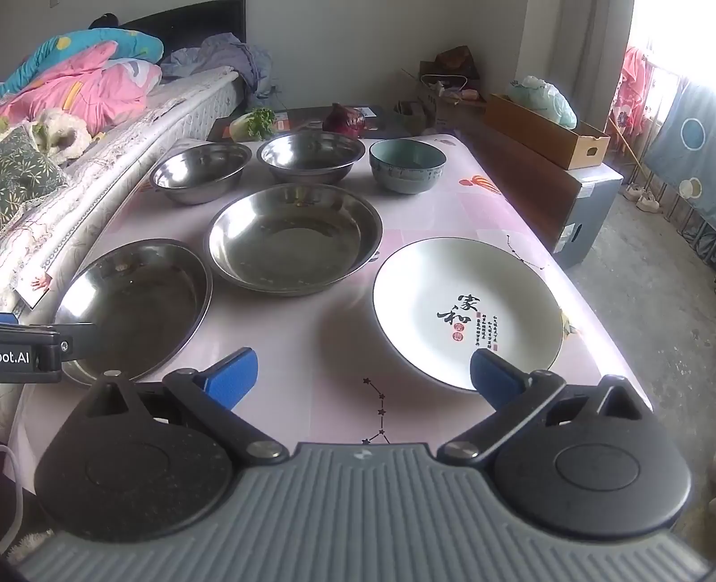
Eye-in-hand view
Input: Tell me how far into the scene the point at column 361, row 420 sits, measured from the camera.
Output: 24.1 cm or so.
Input: Tell me how far into the scene the point at column 441, row 305 sits, measured from the camera.
Output: 31.9 cm or so.
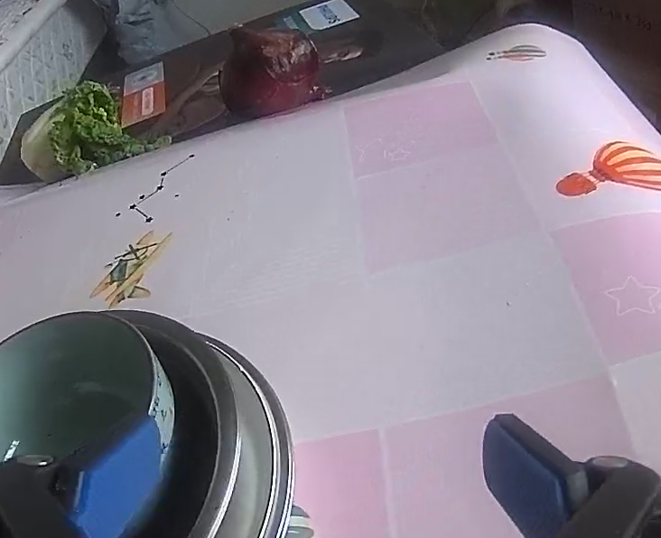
Input: Tell me how far into the scene the point at column 656, row 278 sits, measured from the camera.
Output: 30.6 cm or so.
Input: Tell me how far into the scene the point at column 592, row 35 sits, measured from the camera.
Output: 102.6 cm or so.
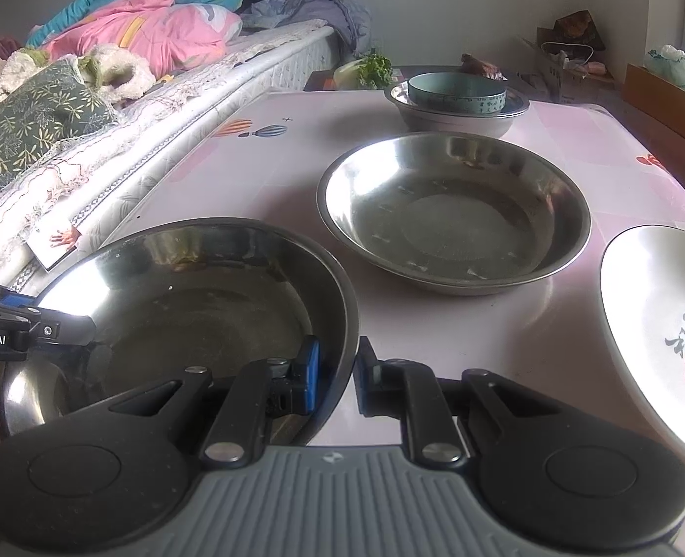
Input: Tell me how far into the scene the point at column 584, row 352 sits, measured from the camera.
Output: 17.7 cm or so.
Input: Tell me how far into the scene the point at column 238, row 146 sits, measured from the camera.
Output: 41.7 cm or so.
